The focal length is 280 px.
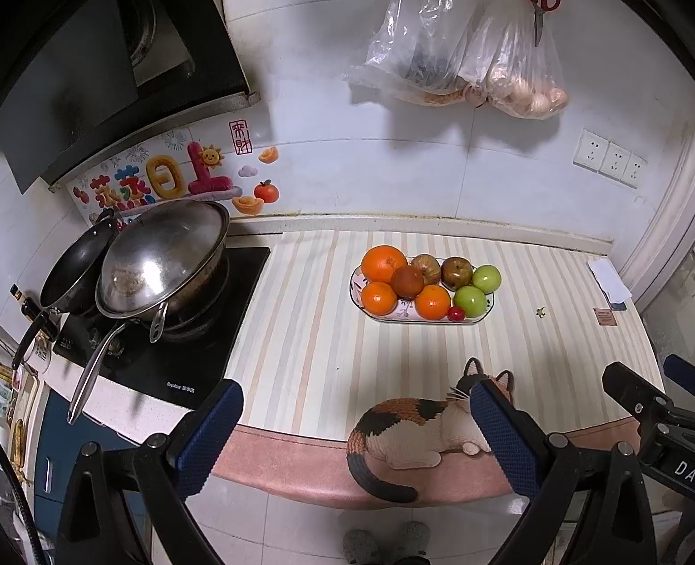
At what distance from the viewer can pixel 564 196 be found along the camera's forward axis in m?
0.497

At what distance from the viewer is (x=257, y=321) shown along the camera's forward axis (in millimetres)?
507

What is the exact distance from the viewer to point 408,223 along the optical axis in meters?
0.629

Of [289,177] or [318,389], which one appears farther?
[289,177]

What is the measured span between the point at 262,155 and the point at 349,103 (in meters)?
0.216

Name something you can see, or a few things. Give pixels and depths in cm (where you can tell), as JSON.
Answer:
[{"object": "black pan", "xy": [76, 271]}, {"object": "oval patterned plate", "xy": [483, 315], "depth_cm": 44.9}, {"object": "steel wok", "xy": [165, 262], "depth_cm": 38.4}, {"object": "dark red fruit", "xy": [406, 282], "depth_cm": 44.3}, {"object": "small red cherry-like fruit", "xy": [456, 313], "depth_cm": 43.7}]

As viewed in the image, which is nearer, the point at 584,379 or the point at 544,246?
the point at 584,379

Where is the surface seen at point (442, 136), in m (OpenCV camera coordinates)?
(0.182, -0.288, 0.467)

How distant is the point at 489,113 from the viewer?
0.409m

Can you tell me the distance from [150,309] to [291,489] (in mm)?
339

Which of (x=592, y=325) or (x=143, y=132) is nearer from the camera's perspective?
(x=143, y=132)

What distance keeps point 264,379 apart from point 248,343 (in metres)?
0.084

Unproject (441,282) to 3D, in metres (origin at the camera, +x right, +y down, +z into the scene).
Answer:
(0.180, -0.002, 0.513)

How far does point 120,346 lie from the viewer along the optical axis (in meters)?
0.466

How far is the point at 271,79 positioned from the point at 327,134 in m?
0.163

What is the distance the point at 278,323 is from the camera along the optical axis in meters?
0.500

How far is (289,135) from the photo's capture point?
1.637 ft

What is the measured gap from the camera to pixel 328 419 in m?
0.377
